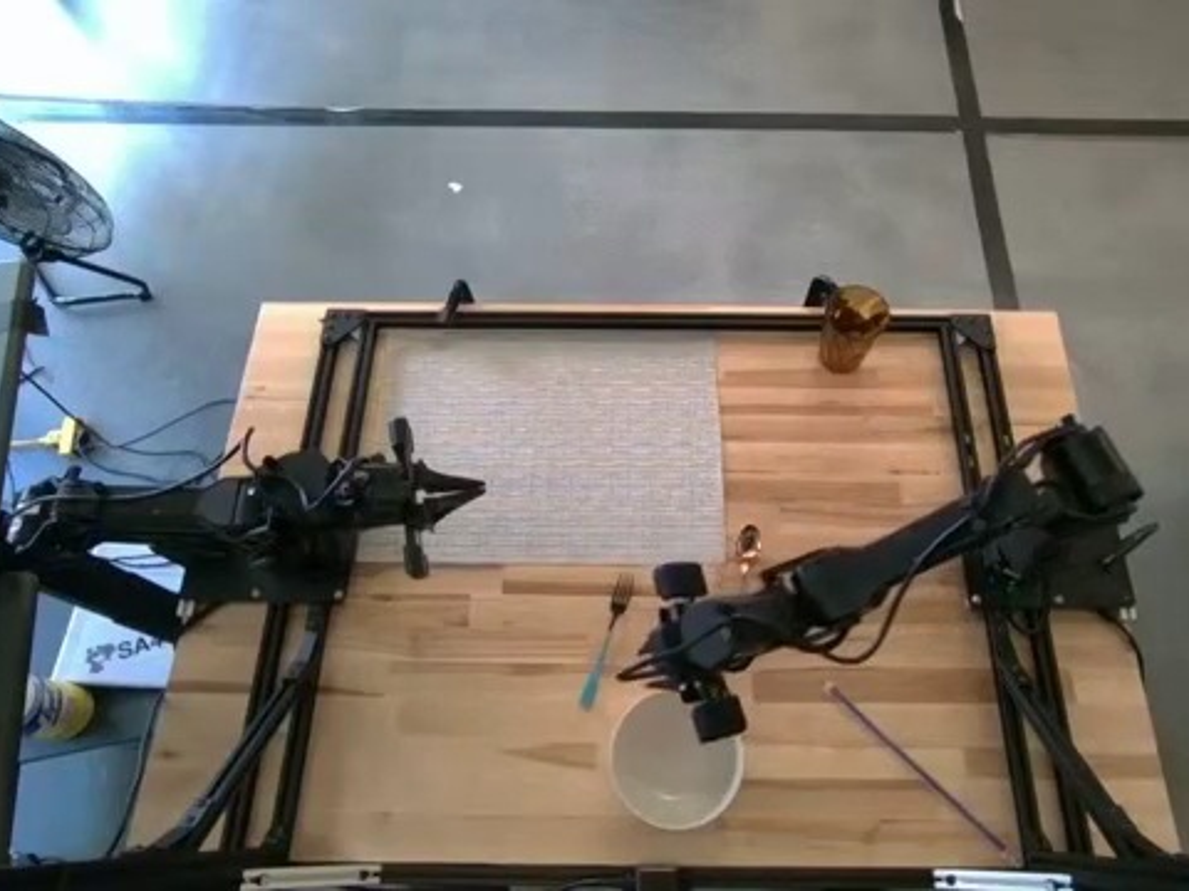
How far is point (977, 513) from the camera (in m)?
0.673
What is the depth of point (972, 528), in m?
0.674
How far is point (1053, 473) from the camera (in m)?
0.701
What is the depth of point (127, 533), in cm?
89.0
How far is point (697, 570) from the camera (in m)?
0.880
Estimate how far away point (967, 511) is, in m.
0.678
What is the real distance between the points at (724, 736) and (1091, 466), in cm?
42.4
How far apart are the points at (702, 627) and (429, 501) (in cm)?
35.4
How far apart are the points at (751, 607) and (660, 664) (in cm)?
13.2
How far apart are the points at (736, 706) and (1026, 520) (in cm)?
34.9
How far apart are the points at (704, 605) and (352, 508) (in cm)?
41.3
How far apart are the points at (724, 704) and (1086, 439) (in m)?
0.424
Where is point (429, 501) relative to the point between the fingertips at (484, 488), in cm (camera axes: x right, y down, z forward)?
-5.3, 1.2, -4.0
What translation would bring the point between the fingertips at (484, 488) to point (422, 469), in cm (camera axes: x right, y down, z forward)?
-6.4, -2.4, -3.4
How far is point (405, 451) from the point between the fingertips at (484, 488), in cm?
10.2
